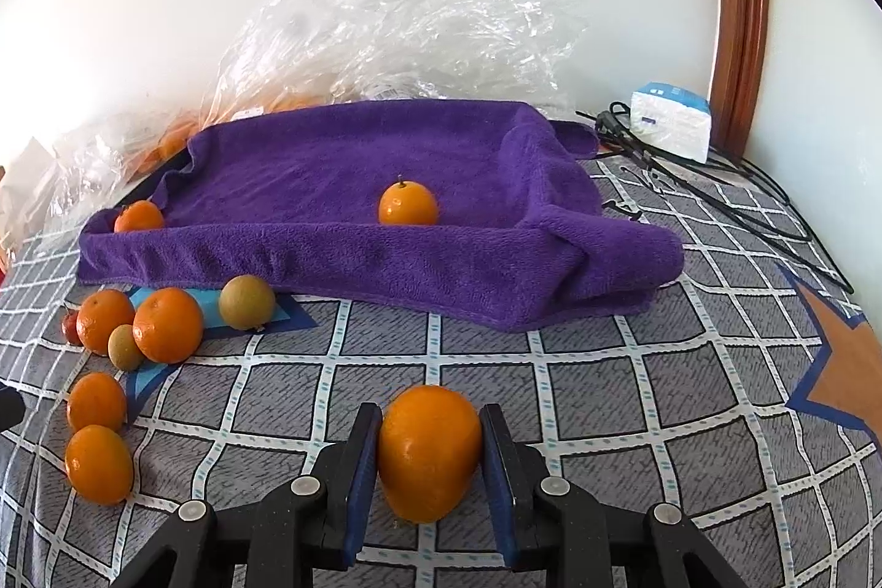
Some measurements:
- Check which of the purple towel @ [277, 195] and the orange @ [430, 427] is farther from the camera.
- The purple towel is deeper.
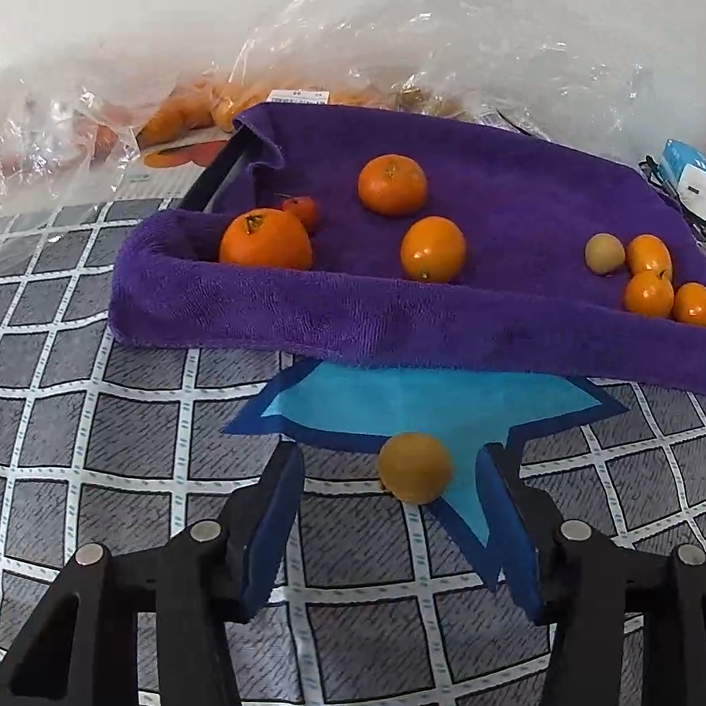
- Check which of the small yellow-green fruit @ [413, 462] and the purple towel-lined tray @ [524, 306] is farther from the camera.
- The purple towel-lined tray is deeper.
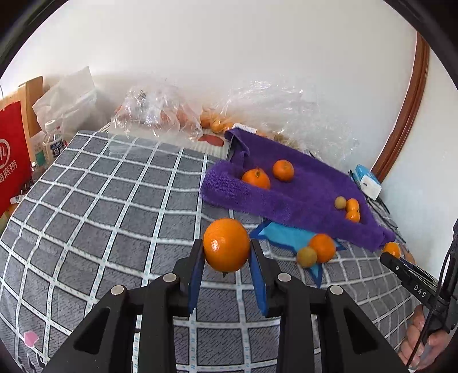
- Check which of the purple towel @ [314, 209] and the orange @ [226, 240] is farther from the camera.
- The purple towel is deeper.
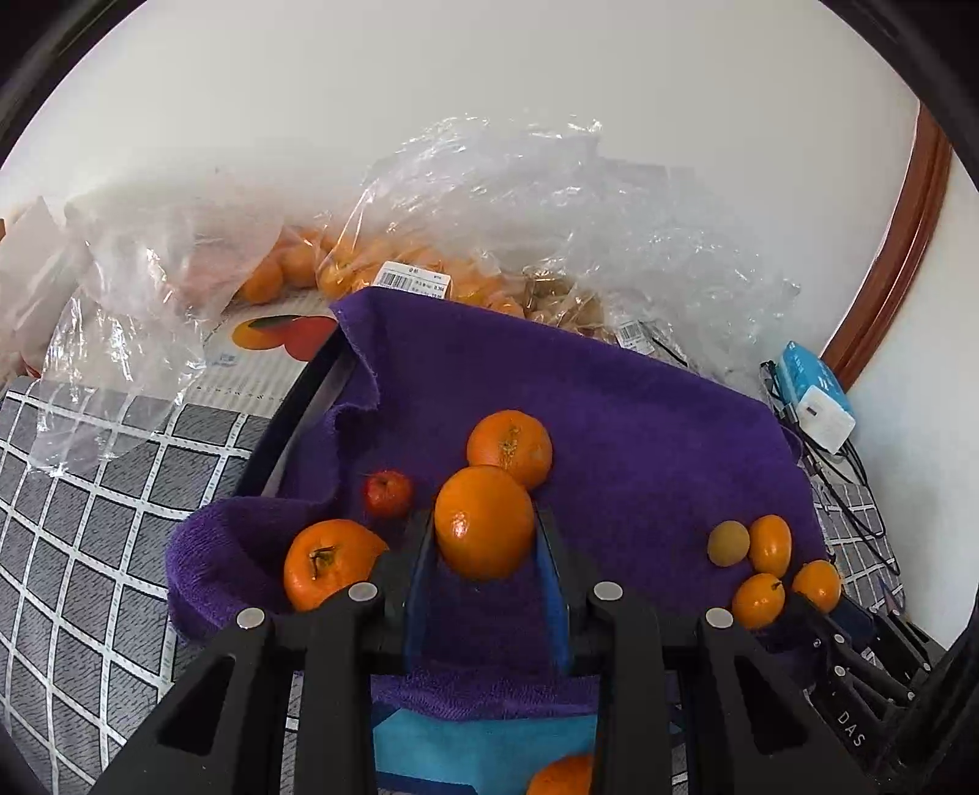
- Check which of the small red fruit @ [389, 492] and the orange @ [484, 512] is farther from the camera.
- The small red fruit is deeper.
